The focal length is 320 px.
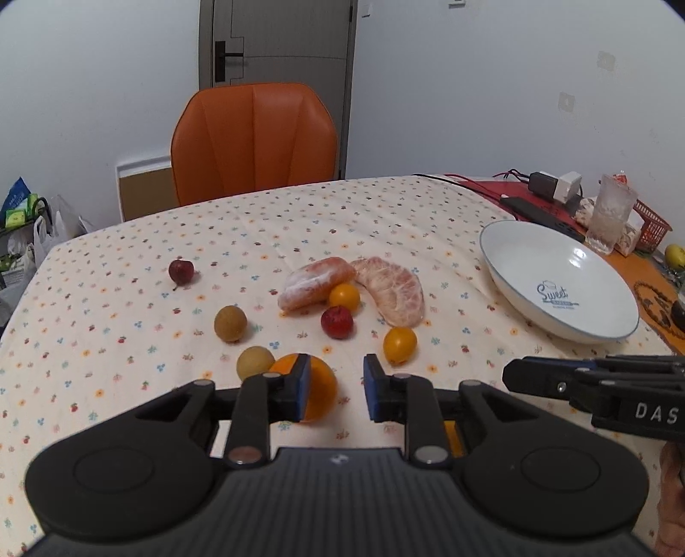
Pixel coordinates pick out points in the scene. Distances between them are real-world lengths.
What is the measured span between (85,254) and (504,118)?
3.868 feet

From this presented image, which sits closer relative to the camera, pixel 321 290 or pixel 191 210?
pixel 321 290

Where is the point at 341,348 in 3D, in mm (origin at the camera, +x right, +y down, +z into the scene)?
(2, 46, 233)

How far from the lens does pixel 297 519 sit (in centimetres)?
4.3

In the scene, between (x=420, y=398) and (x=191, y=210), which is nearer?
(x=420, y=398)

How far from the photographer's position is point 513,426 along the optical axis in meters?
0.065

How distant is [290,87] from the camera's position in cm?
83.2

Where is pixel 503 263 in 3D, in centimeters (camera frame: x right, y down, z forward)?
(18.3, -2.5, 32.1)

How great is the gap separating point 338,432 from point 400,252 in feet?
0.697

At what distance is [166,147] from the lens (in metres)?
1.432

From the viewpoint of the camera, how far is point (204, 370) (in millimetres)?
207

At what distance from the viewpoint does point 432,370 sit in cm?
22.0

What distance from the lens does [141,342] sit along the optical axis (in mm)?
219

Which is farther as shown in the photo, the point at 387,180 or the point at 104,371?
the point at 387,180

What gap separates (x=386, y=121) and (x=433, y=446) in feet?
5.507

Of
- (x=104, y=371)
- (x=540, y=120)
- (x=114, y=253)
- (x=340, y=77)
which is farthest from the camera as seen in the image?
(x=340, y=77)

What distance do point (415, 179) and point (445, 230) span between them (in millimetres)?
203

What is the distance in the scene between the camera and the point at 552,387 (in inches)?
4.93

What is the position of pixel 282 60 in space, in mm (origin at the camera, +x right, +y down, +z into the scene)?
(-312, -1244, 1418)

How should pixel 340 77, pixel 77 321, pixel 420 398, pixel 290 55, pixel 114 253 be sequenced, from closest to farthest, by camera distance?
pixel 420 398, pixel 77 321, pixel 114 253, pixel 290 55, pixel 340 77

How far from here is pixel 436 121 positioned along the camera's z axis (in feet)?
3.822

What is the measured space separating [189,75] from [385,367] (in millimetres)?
1757

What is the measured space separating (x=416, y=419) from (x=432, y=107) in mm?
1398
